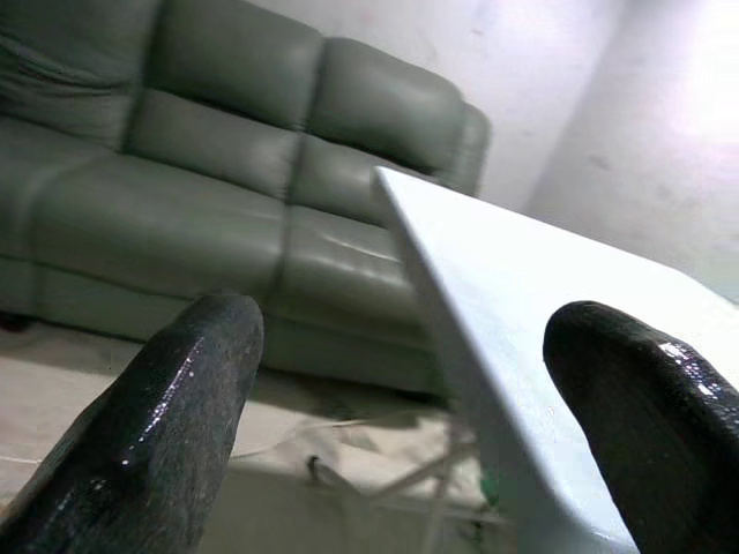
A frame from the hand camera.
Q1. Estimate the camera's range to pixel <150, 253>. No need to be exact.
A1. Maybe 95 centimeters.

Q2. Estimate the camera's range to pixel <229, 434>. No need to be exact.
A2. Maybe 8 centimeters.

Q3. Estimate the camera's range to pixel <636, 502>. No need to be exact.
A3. Maybe 7 centimeters.

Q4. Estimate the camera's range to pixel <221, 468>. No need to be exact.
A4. Maybe 8 centimeters.

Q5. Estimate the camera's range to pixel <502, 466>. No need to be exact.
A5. Maybe 28 centimeters.

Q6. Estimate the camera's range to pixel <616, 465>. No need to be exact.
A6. Maybe 8 centimeters.

